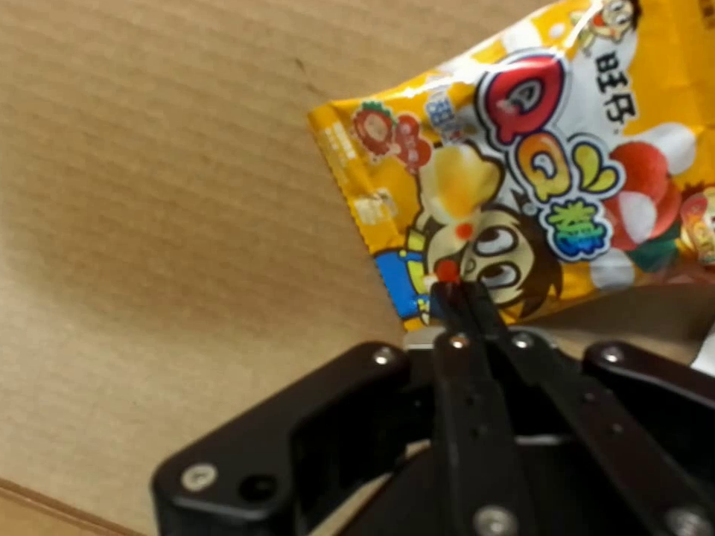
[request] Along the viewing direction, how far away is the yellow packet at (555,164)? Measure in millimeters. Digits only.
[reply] 150
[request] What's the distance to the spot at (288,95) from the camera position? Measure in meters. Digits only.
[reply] 0.175
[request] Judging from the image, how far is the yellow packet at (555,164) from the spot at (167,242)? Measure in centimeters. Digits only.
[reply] 12.9
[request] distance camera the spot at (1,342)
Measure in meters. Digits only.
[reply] 0.208
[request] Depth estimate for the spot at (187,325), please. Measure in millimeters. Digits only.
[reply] 197
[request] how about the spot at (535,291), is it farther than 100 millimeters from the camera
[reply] Yes.
